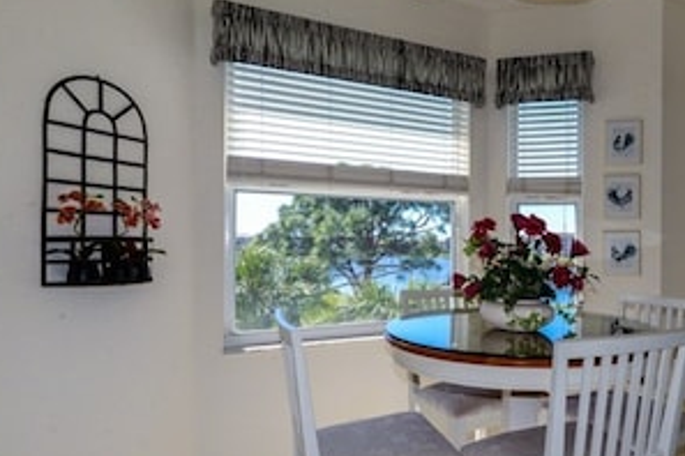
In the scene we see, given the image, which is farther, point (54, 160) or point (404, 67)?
point (404, 67)

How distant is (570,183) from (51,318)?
2396mm

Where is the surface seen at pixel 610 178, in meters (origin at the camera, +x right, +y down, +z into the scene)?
(1.46, -0.27, 2.81)

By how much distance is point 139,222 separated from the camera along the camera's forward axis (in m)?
2.32

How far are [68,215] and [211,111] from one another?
87 centimetres

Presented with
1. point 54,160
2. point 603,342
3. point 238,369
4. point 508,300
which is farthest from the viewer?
point 238,369

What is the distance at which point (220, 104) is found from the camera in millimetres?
2764

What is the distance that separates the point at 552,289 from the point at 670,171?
139 centimetres

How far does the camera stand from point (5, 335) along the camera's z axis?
2033mm

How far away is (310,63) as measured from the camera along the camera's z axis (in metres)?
2.81

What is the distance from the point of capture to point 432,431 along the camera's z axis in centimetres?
161

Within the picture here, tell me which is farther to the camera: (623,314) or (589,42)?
(589,42)

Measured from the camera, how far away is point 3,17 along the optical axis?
2.10 m

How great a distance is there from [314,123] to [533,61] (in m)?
1.22

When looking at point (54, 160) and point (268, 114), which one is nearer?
point (54, 160)

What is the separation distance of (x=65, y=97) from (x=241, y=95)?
30.0 inches

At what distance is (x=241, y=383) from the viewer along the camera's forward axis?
2.71 m

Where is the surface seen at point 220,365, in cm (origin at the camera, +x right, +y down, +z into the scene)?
(-50, 63, 270)

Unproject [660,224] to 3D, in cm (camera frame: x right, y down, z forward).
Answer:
(168, -2, 264)

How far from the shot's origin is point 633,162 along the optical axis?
2.74 meters

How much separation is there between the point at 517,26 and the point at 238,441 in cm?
260

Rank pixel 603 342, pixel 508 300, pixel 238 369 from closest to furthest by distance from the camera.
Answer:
pixel 603 342 → pixel 508 300 → pixel 238 369

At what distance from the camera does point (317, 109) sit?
2923 mm
